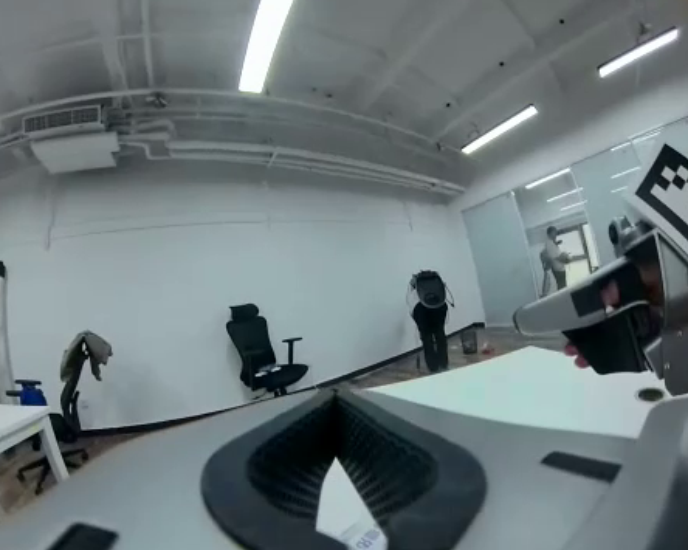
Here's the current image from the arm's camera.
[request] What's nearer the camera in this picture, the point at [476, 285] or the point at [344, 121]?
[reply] the point at [344, 121]
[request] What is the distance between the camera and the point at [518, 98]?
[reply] 2.85 meters
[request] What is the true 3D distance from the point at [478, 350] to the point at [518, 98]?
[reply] 4.14 meters
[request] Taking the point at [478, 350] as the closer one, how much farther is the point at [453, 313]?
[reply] 1.18 meters
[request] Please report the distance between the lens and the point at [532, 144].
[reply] 3.18 meters
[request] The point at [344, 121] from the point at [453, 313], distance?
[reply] 3.76 meters
